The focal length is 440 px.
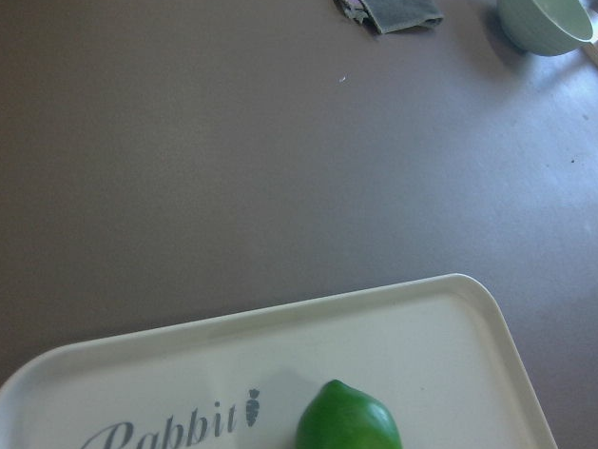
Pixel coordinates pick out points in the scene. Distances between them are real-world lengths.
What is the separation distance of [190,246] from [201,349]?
2.20 inches

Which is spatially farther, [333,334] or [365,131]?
[365,131]

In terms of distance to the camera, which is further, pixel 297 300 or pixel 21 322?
pixel 297 300

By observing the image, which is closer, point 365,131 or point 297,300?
point 297,300

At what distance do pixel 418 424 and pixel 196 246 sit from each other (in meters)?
0.166

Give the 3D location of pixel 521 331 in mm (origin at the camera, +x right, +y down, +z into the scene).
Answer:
(170, 82, 337)

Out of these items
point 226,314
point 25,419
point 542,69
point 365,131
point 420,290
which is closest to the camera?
point 25,419

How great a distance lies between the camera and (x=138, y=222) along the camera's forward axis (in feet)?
0.767

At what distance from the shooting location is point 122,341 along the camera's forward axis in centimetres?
19.5

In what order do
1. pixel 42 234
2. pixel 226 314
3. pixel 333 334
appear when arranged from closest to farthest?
pixel 42 234 → pixel 226 314 → pixel 333 334

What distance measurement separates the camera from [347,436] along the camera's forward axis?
0.602ft

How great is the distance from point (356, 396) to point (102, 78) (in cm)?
22.5

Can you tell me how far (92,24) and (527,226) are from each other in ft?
1.241

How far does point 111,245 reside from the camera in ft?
0.729

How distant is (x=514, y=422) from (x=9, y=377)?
29.5 cm

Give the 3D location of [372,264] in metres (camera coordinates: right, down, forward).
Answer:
(0.049, 0.027, 0.296)

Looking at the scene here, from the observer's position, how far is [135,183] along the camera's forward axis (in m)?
0.243

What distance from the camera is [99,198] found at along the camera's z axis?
9.04 inches

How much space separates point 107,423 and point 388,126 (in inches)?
11.42

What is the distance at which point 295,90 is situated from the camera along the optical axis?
0.334 m

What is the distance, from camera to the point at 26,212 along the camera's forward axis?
210mm

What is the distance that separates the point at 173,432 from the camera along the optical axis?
0.651 feet

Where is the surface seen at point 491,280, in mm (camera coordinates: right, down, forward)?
(150, 43, 345)
